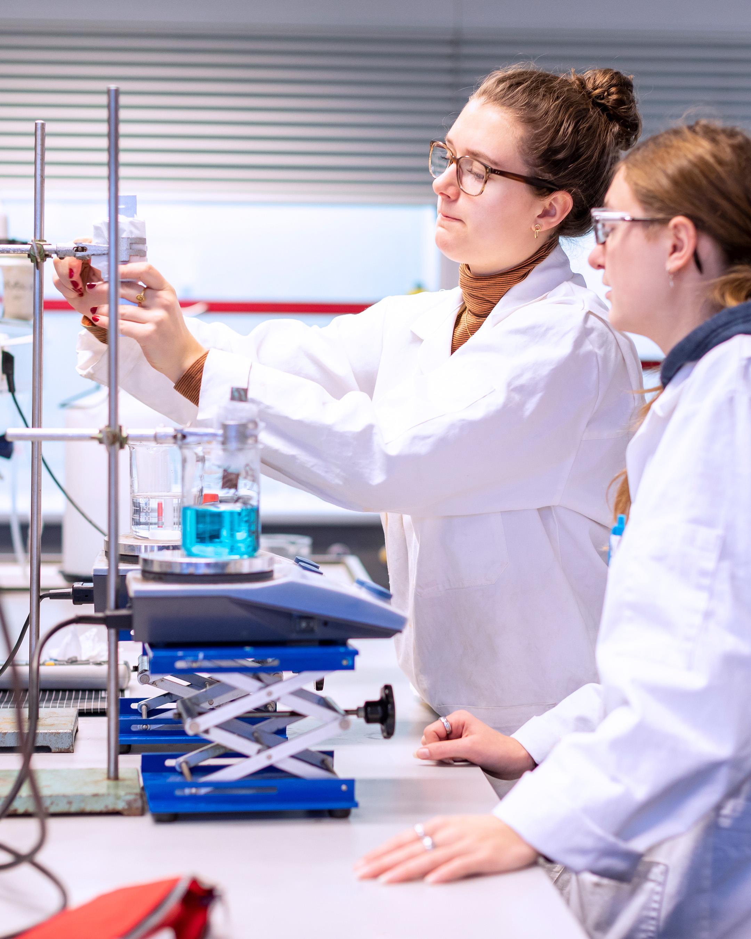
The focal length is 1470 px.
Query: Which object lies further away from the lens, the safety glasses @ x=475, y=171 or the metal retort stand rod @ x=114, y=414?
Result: the safety glasses
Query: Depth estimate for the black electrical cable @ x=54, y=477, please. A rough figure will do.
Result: 1.8 m
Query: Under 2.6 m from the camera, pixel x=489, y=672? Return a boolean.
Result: true
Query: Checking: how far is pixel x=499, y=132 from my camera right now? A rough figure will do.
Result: 1.6 m
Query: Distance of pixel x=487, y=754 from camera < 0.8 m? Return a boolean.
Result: false
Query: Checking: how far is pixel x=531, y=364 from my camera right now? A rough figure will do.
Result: 1.5 m
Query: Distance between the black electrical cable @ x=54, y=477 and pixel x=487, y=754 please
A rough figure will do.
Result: 0.7 m
